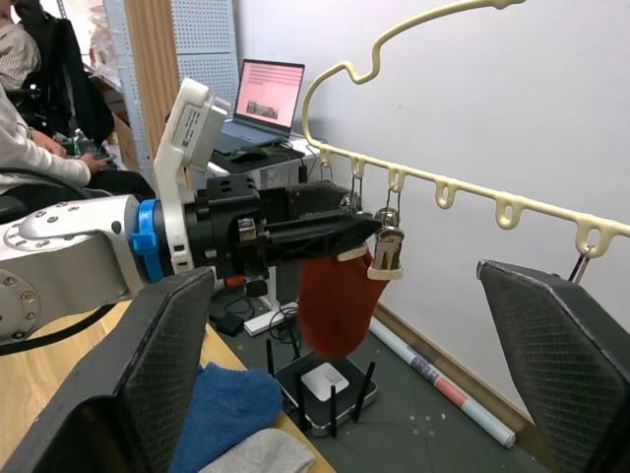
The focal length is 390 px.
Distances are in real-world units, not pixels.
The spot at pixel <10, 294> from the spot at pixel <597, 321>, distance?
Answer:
roughly 0.235 m
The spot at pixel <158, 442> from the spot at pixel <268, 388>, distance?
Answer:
roughly 0.310 m
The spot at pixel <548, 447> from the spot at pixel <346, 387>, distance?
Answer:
roughly 1.039 m
